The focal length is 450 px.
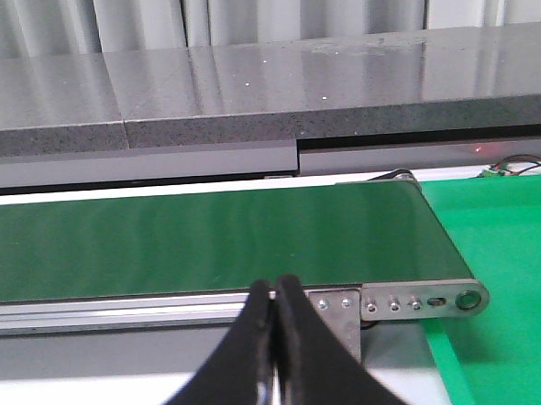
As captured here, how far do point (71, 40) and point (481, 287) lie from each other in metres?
1.210

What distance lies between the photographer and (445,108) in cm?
55.7

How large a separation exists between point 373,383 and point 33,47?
1345 millimetres

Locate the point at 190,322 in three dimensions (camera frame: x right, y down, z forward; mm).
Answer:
(-55, 82, 313)

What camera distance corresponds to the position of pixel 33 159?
613 millimetres

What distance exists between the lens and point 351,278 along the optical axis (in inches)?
11.85

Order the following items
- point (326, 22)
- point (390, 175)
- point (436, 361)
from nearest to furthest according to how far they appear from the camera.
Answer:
point (436, 361), point (390, 175), point (326, 22)

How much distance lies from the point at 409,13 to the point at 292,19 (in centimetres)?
29.0

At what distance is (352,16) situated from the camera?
113.9 centimetres

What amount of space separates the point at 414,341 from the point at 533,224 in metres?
0.214

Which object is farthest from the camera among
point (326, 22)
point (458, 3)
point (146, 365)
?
point (326, 22)

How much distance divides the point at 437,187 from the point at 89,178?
453 mm

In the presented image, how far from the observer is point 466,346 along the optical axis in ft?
1.076

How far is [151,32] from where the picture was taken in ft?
3.788

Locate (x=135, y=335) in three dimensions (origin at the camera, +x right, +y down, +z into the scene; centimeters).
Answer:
(-10.8, 10.7, 36.8)

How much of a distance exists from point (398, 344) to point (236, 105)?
0.382 metres

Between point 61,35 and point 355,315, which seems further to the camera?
point 61,35

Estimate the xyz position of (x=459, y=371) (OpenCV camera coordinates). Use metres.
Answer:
(0.115, 0.102, 0.279)

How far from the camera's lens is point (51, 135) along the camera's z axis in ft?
1.917

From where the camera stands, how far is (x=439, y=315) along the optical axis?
29.8 centimetres

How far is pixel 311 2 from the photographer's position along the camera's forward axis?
1129 millimetres

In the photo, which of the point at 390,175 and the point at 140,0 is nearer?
the point at 390,175
